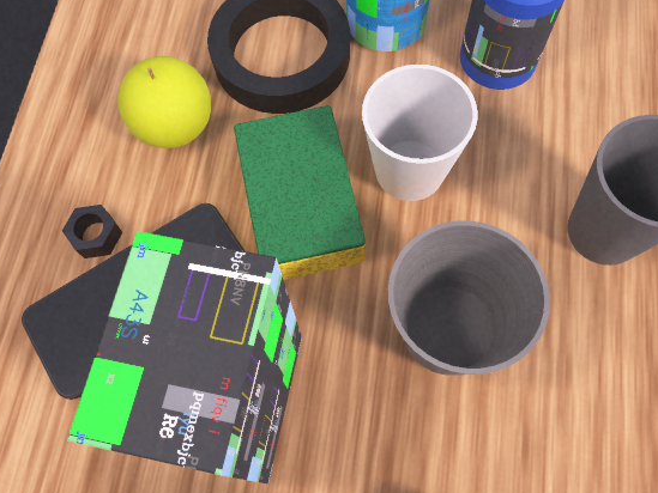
**Which is farther out, the cup at 417,128 or point 611,134?**
The cup at 417,128

**The sponge at 300,192 is how far from the camera?**
43.6 centimetres

**Is point 300,174 less than 30 centimetres away from where the picture was taken?**
No

